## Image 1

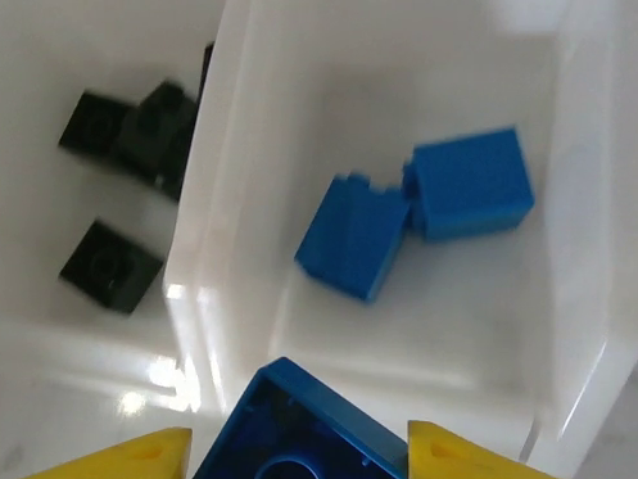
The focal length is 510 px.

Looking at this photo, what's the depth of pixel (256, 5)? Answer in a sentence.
The depth is 17.5 cm.
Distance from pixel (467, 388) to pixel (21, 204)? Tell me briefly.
Roughly 21.0 cm.
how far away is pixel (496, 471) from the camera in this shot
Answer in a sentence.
I'd say 7.3 cm.
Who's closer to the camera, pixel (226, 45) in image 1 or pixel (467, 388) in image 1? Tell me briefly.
Pixel (226, 45) in image 1, it seems.
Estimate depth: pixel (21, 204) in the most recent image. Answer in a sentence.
Pixel (21, 204) in the most recent image sits about 22.3 cm away.
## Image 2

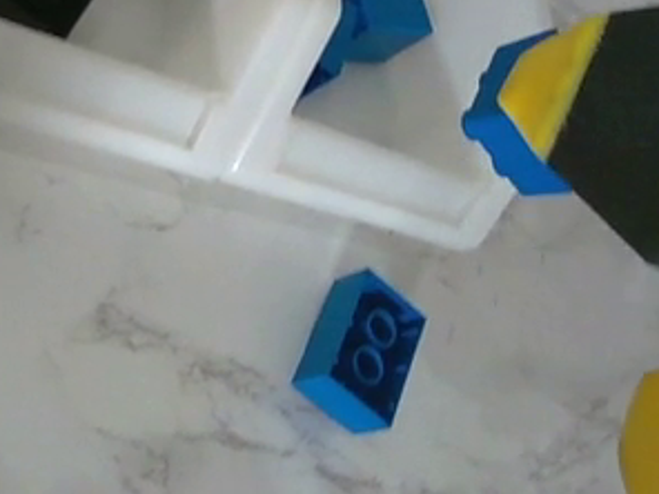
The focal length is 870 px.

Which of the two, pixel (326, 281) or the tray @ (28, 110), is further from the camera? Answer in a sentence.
The farther one is pixel (326, 281).
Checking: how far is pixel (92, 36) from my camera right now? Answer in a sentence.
The depth is 29.9 cm.
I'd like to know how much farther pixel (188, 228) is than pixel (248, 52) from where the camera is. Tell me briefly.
by 4.1 cm
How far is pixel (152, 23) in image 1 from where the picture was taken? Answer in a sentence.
It's 23.9 cm away.
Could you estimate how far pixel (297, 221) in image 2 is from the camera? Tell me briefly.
Maybe 34.3 cm.
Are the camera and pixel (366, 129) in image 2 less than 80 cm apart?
Yes.
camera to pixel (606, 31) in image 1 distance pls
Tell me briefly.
About 15.8 cm from the camera.
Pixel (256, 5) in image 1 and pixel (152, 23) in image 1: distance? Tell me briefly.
About 8.9 cm apart.
